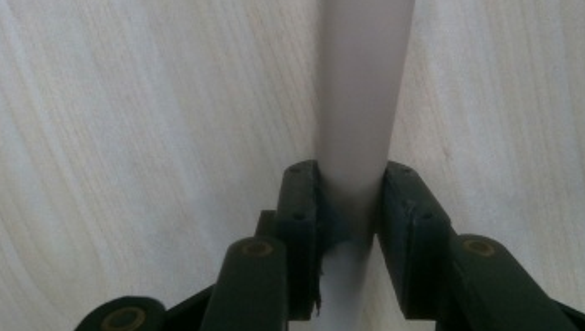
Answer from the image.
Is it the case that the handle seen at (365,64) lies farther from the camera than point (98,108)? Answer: nope
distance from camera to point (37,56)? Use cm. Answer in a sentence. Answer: The range from the camera to point (37,56) is 12.2 centimeters.
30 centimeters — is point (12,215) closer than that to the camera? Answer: yep
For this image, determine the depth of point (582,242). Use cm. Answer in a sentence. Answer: Point (582,242) is at a depth of 12.5 centimeters.
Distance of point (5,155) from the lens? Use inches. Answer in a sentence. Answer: Along the camera's viewing axis, point (5,155) is 5.1 inches out.
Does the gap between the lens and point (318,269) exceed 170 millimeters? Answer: nope
